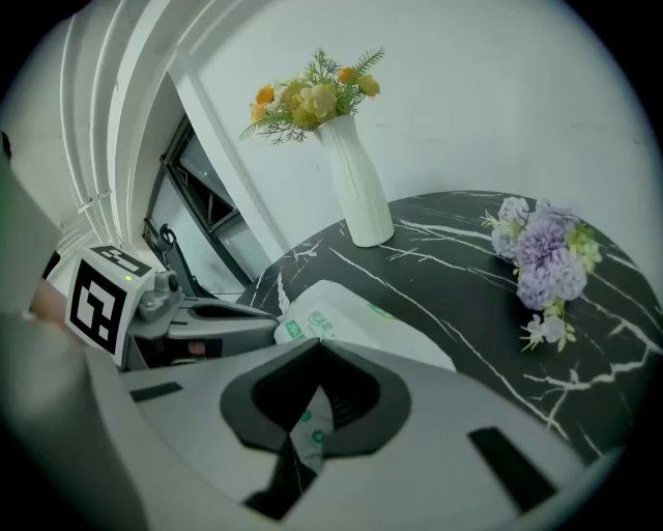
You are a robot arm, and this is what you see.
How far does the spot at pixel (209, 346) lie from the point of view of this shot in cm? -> 10.7
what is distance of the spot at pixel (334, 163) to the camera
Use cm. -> 24.7
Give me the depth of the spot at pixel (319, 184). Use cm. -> 53.0
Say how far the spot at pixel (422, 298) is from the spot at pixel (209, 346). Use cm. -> 22.8
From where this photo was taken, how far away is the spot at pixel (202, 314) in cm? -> 14.2
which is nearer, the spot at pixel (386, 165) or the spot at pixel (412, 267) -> spot at pixel (412, 267)
